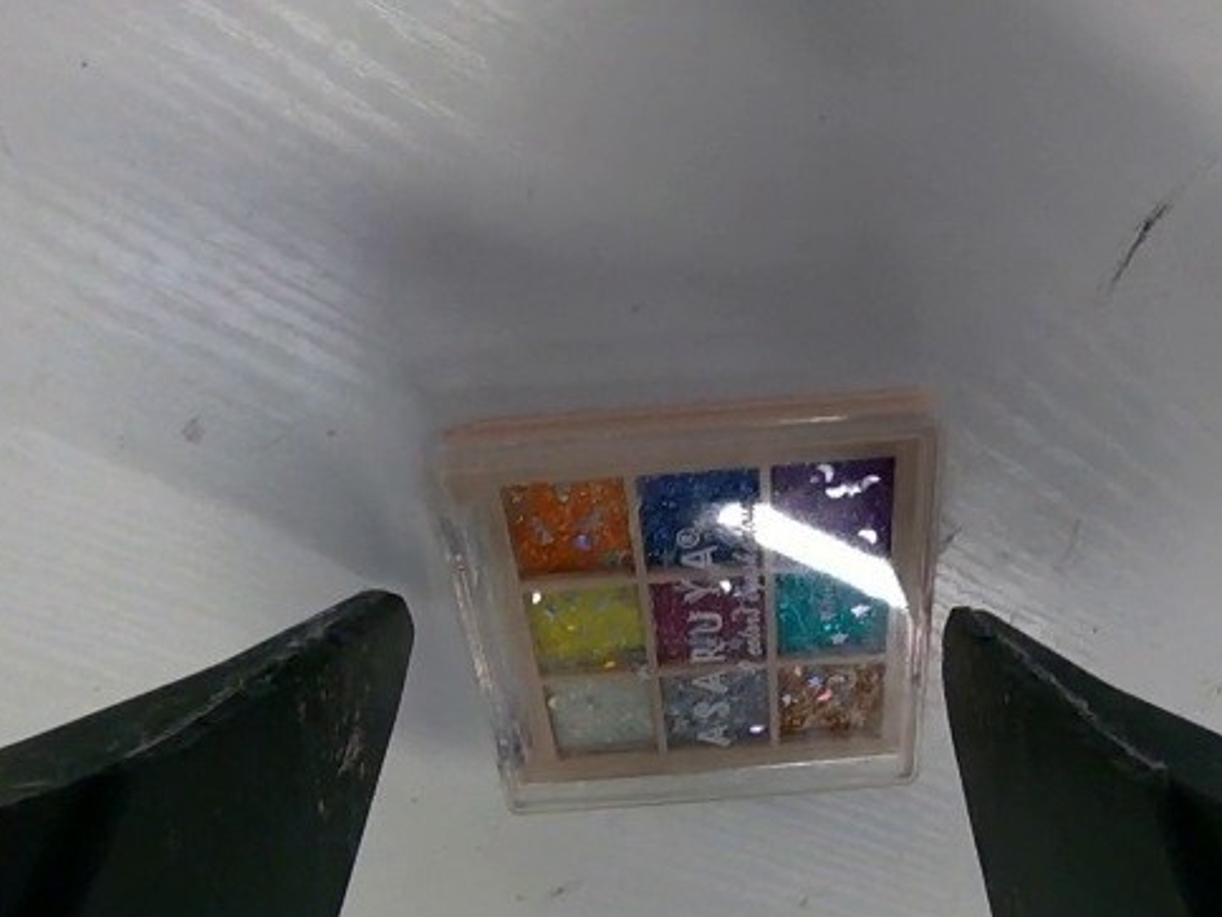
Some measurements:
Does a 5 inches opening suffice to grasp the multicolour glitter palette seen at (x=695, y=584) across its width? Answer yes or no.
yes
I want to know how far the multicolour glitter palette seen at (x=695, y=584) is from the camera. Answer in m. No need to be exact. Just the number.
0.16
